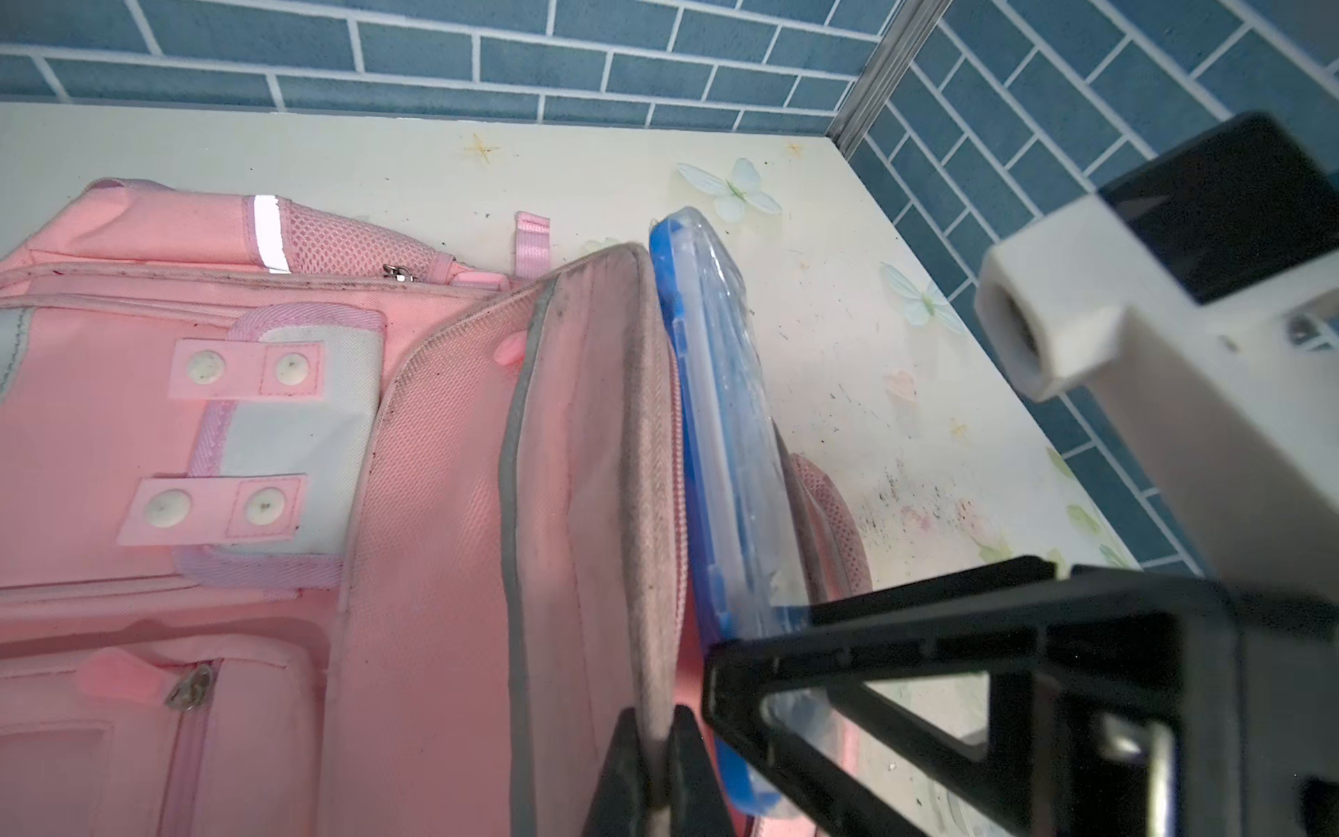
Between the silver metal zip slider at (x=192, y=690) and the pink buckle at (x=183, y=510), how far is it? 6.4 cm
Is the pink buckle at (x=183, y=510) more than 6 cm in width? no
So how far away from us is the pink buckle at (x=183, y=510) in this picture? 18.2 cm
